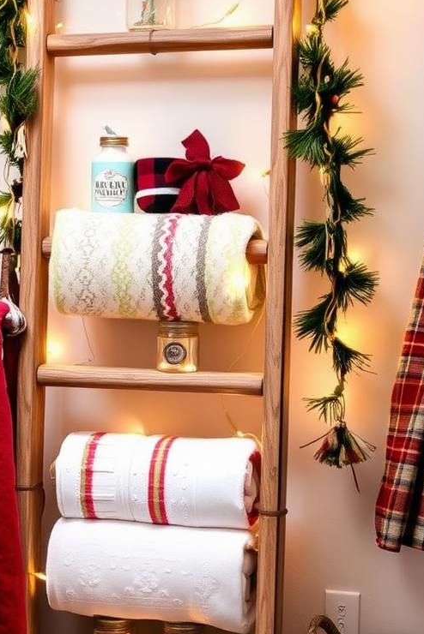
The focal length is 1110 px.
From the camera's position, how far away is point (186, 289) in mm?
1762

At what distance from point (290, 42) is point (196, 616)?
0.93 metres

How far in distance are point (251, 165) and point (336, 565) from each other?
73 centimetres

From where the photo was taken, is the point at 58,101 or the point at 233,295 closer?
the point at 233,295

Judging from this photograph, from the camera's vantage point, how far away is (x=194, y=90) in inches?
78.9

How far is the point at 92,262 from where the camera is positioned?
1.80 m

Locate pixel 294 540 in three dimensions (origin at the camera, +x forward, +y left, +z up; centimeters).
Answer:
(199, -15, -40)

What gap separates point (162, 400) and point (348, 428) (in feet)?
1.12

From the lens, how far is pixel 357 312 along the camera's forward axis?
76.8 inches

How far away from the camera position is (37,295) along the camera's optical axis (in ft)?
6.21

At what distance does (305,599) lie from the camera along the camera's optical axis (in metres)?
1.99

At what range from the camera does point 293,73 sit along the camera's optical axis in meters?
1.82

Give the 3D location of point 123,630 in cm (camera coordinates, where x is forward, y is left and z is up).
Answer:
(187, 15, -54)

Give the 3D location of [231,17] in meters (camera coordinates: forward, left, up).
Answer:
(1.98, -0.03, 0.52)

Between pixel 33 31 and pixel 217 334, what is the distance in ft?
2.00

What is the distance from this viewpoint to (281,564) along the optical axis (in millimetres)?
1856

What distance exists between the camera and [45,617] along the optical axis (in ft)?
6.89

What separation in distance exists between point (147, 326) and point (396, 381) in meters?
0.47

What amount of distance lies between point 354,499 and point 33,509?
569 mm
